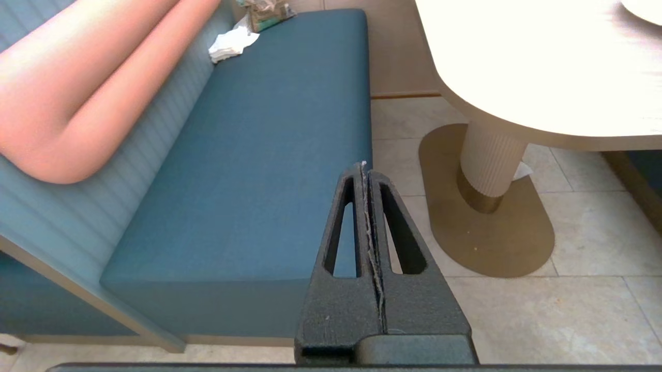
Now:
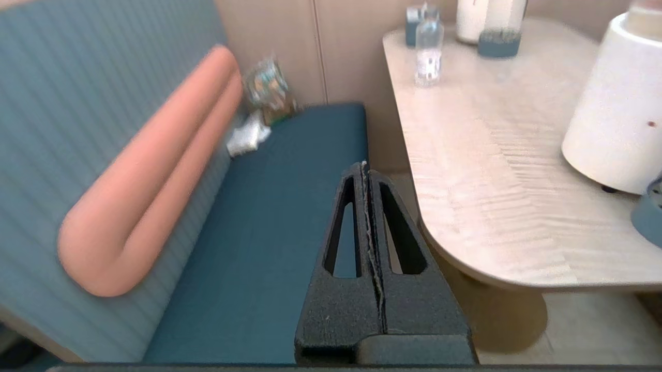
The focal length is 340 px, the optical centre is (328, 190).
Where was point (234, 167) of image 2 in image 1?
[216, 73]
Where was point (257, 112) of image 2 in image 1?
[245, 19]
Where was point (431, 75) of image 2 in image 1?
out of view
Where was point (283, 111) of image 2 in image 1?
[272, 13]
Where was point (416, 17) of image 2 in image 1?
out of view
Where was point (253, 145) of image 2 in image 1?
[238, 50]
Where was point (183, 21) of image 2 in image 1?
out of view
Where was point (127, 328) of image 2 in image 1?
[85, 226]
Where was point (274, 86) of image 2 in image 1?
out of view
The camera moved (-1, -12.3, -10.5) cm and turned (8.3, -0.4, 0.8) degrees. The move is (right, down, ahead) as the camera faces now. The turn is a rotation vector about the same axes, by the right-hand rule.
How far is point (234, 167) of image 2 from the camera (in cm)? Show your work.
In image 1: (216, 73)
Lens distortion: small
Corrected for the turn = (216, 73) rotated by (-8.3, 0.4, -0.8) degrees = (222, 127)
Parallax in y = 127 - 167 = -40 px
Pixels from centre = 127 - 190 = -63 px
Depth = (focal length × move down - pixels from centre × move ahead) / parallax = (340 × (-12.3) - (-63) × (-10.5)) / (-40) = (-4182 - 661.5) / (-40) = -4843.5 / (-40) = 121.1 cm
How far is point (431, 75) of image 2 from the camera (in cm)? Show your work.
In image 1: out of view, so can't triangulate
Estimated depth ≈ 91.8 cm
